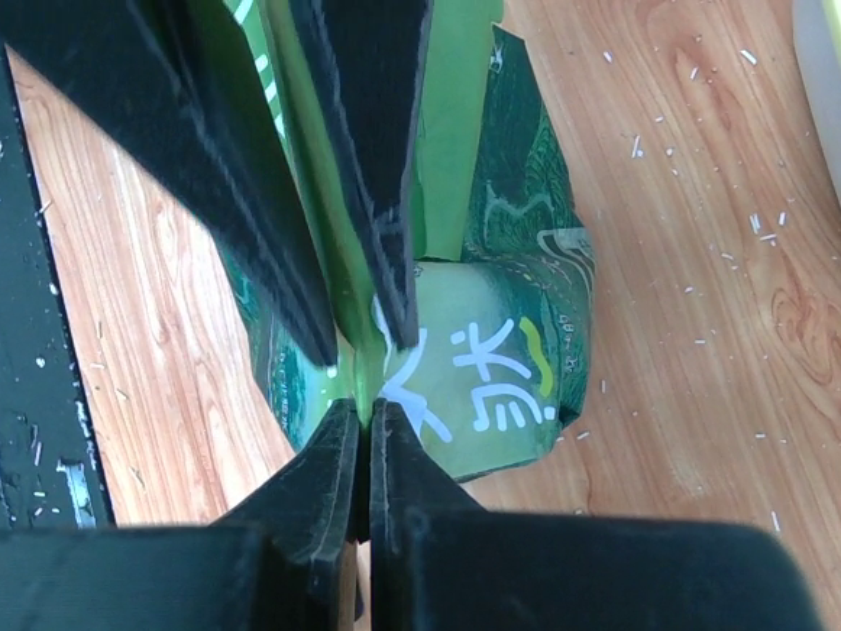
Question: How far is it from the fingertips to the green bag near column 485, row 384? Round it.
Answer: 4 cm

